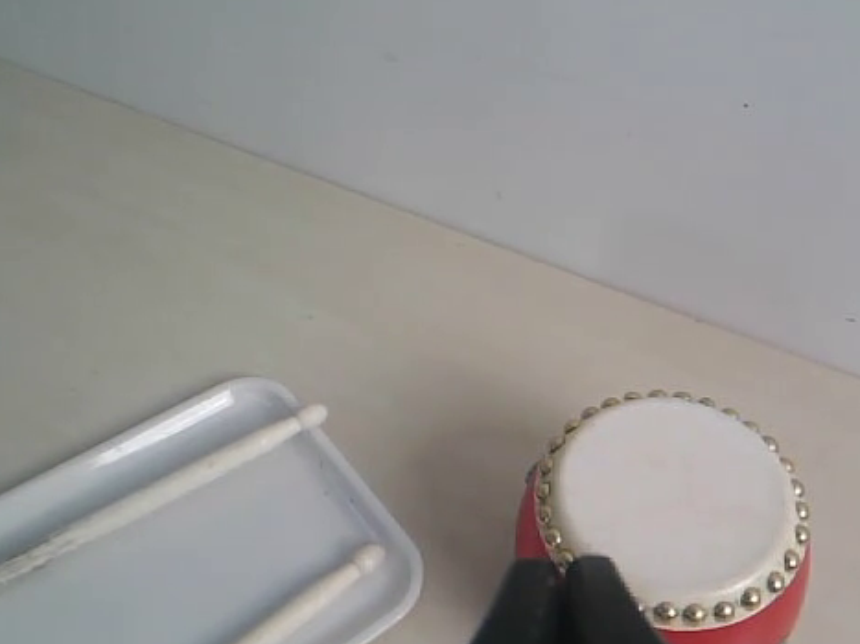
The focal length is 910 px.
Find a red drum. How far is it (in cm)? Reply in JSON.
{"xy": [658, 483], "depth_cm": 41.2}
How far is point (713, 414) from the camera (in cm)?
44.0
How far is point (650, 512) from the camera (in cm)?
40.2
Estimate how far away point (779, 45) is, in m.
0.47
